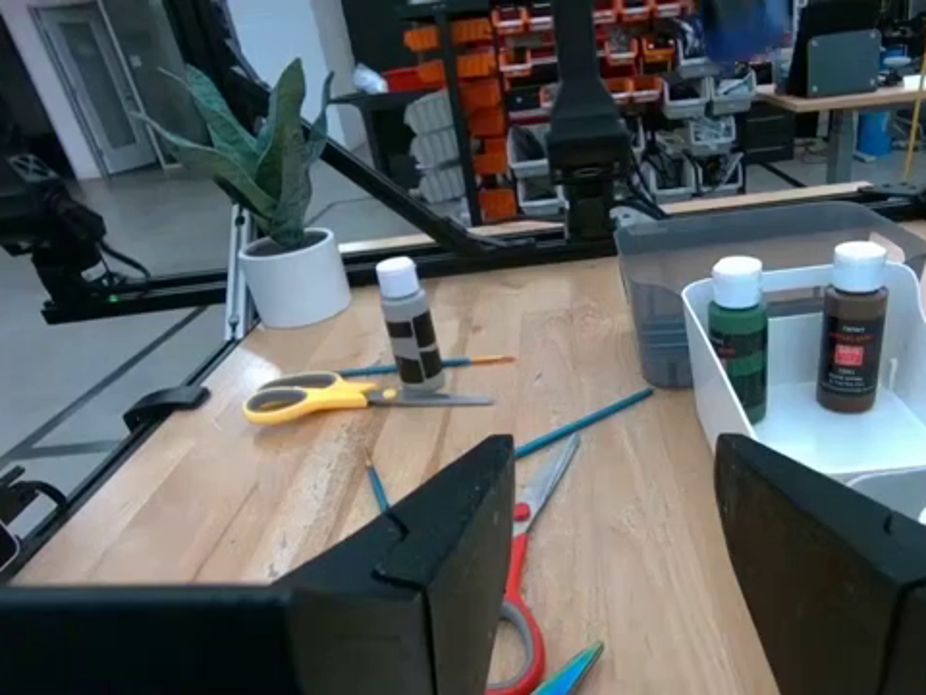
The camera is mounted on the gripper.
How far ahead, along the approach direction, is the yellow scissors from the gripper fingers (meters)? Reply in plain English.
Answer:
To be level with the yellow scissors, the gripper must still advance 0.328 m.
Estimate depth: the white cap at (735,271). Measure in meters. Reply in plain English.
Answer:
The depth of the white cap at (735,271) is 0.348 m.
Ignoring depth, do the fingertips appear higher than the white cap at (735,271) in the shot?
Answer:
No.
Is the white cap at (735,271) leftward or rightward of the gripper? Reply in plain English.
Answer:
With the gripper as reference, the white cap at (735,271) sits to the right.
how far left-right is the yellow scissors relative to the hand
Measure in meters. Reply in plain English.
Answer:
The side-to-side move that centers the gripper on the yellow scissors is 0.187 m left.
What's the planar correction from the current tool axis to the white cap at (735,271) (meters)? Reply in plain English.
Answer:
The in-plane displacement from the gripper axis to the white cap at (735,271) amounts to 0.095 m right and 0.026 m down.
